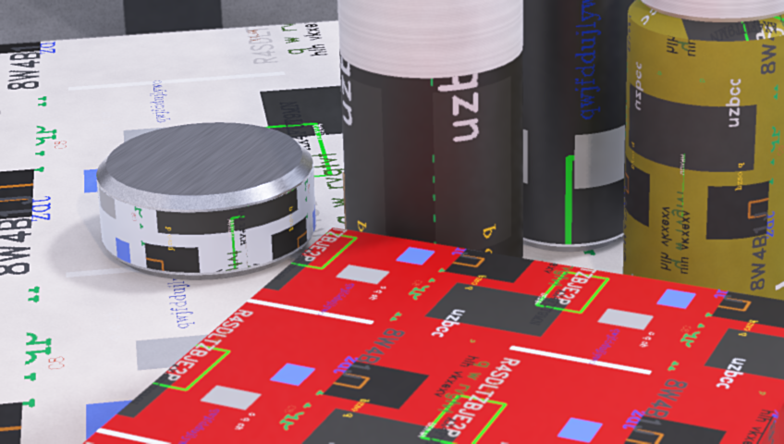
camera range to the can at (206, 200) ... 77.0 centimeters.
camera range to the spot at (616, 230) ... 79.8 centimeters.
camera range to the spot at (104, 241) ... 80.2 centimeters.
camera range to the spot at (3, 9) ... 346.0 centimeters.
camera range to the spot at (195, 35) ... 105.5 centimeters.
camera range to the spot at (131, 191) ... 77.8 centimeters.
